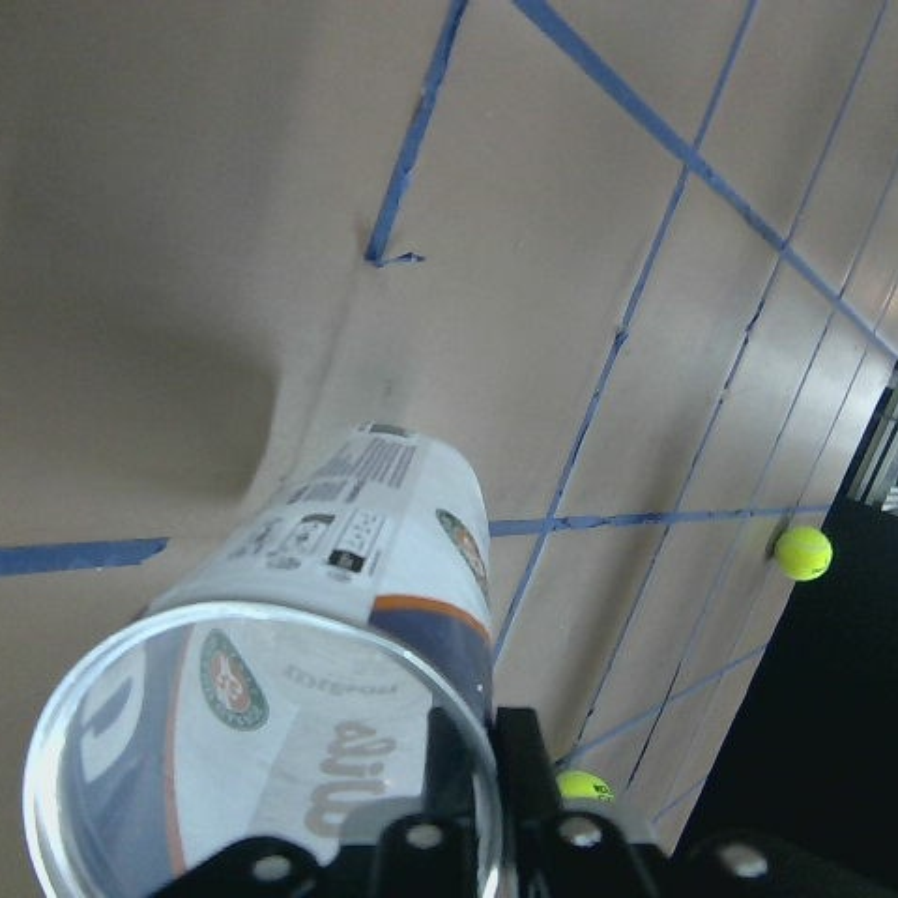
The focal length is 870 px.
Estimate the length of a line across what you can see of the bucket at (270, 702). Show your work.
Actual span ≈ 7.4 cm
Edges: (79, 663), (489, 658)
Span in pixels = √((489 − 79)² + (663 − 658)²) = 410 px
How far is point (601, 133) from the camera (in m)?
0.43
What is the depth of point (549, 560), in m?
0.58
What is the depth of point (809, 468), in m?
1.09
